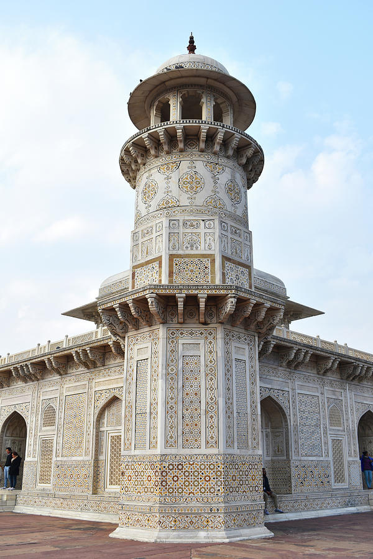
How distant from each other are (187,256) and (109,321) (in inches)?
99.0

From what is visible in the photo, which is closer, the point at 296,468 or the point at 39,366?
the point at 296,468

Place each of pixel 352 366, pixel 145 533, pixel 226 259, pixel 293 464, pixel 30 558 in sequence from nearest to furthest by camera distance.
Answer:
pixel 30 558 → pixel 145 533 → pixel 226 259 → pixel 293 464 → pixel 352 366

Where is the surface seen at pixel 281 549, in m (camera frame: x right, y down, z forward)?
(1.70, 4.82, 9.33)

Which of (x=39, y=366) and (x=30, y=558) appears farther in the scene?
(x=39, y=366)

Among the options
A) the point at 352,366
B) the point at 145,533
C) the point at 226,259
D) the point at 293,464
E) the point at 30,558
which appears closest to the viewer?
the point at 30,558

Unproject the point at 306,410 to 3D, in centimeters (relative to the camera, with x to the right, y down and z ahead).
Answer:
(395, 432, 1719)

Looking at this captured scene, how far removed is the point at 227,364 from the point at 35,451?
10.3 metres

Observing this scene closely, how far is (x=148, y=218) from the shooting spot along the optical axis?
1352 cm

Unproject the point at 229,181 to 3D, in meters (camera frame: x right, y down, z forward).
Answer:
(1.14, -2.60, 13.80)

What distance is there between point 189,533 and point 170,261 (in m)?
5.89

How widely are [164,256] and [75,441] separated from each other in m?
8.05

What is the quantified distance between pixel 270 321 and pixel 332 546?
5.17 meters

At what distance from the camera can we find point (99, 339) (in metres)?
16.4

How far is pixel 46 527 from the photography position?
518 inches

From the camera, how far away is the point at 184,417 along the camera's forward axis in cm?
1137

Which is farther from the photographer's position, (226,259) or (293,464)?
(293,464)

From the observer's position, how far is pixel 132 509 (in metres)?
11.3

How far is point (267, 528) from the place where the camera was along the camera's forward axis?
38.4 feet

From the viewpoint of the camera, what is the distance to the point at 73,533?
11.7 metres

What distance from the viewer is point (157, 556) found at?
8.44 m

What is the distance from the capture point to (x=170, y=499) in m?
10.8

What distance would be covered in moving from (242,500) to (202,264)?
5299mm
